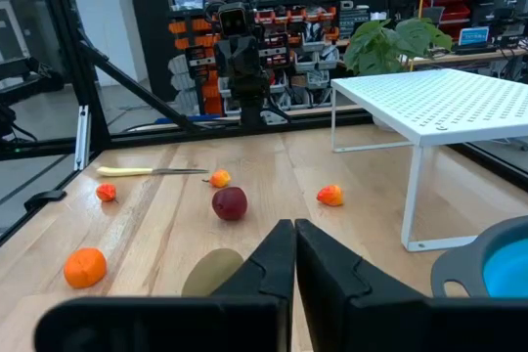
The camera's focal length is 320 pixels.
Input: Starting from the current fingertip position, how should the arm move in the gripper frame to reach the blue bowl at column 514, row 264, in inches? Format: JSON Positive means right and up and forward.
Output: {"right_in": 7.3, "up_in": -3.6, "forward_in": 4.2}
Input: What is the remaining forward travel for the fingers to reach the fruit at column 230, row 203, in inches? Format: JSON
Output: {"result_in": 11.0}
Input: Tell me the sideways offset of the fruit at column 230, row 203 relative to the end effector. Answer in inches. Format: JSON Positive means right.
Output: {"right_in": -2.0}
